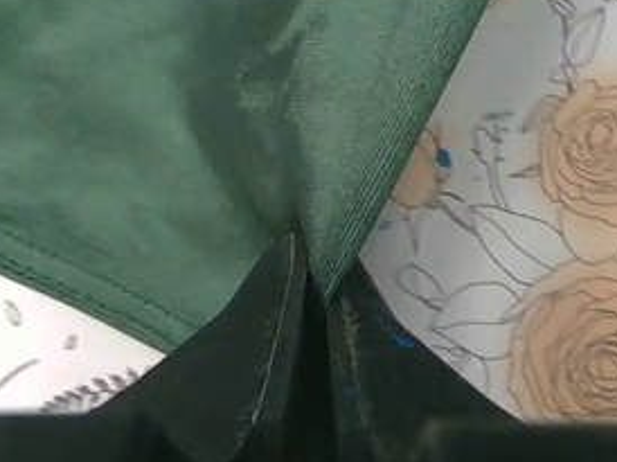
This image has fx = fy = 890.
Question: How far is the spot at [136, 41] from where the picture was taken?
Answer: 0.176 meters

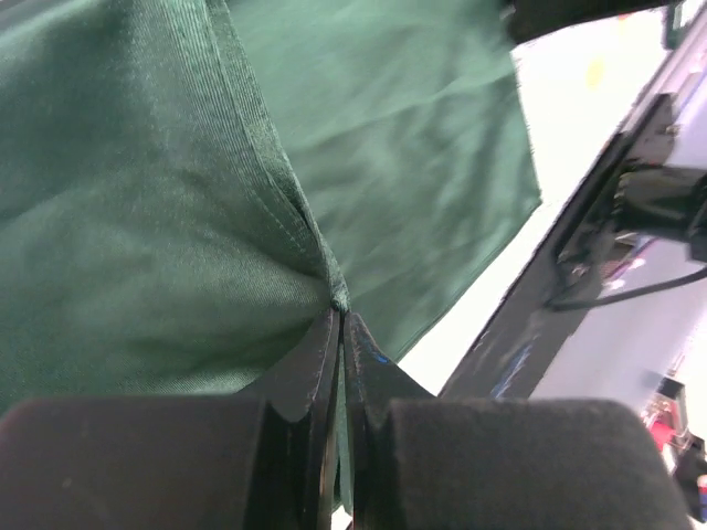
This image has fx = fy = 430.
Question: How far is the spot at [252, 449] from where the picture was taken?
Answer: 0.031 meters

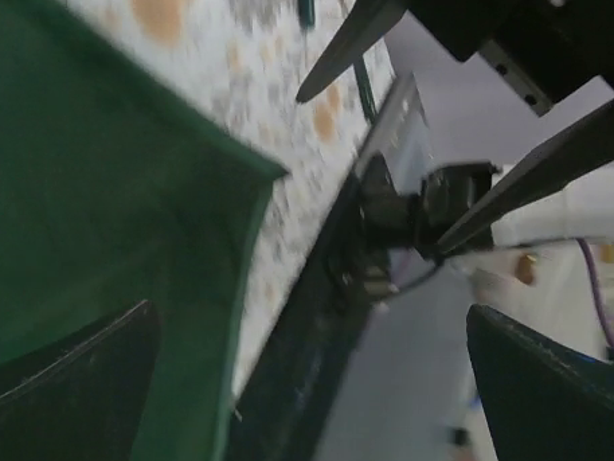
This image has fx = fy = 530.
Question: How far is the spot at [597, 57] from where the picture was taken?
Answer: 0.198 meters

